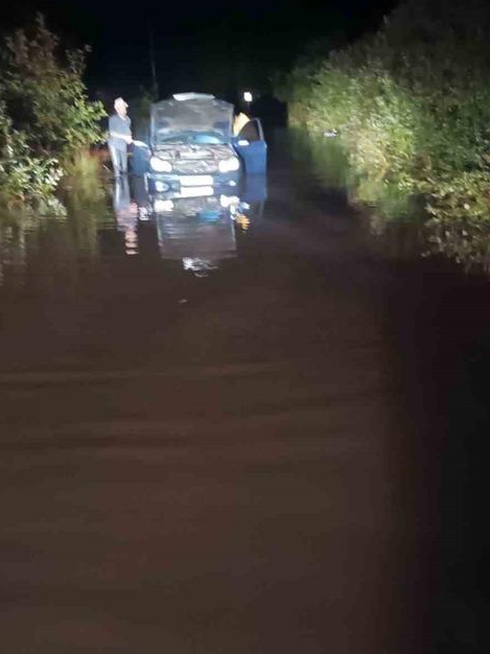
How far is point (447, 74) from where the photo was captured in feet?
64.7

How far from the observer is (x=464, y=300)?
37.8 feet

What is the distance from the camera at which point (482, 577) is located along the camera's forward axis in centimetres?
569

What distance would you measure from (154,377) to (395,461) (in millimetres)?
2477

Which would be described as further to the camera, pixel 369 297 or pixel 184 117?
pixel 184 117

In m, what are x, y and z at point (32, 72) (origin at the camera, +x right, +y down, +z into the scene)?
(-4.22, -5.06, 23.42)

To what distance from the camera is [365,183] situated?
2291cm

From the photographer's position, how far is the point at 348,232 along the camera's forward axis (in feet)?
53.8

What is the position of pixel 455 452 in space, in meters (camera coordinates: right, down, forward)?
(1.30, 0.78, 7.33)

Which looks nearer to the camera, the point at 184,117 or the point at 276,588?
the point at 276,588

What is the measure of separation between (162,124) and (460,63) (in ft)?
26.8

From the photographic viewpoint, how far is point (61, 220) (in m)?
18.2

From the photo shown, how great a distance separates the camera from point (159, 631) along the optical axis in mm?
5253

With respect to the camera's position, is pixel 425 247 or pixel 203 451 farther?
pixel 425 247

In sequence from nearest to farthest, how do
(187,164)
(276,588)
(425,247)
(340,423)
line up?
(276,588) < (340,423) < (425,247) < (187,164)

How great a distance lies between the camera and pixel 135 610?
5.45 m

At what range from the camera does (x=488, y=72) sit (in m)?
17.9

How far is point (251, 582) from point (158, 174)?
1640 centimetres

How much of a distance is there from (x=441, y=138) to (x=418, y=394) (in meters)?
12.1

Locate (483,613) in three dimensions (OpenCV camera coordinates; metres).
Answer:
(1.08, 1.30, 5.35)

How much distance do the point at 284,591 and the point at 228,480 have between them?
1.44 m

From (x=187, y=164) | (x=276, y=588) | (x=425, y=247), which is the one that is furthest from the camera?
(x=187, y=164)

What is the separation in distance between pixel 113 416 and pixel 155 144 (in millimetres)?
14798
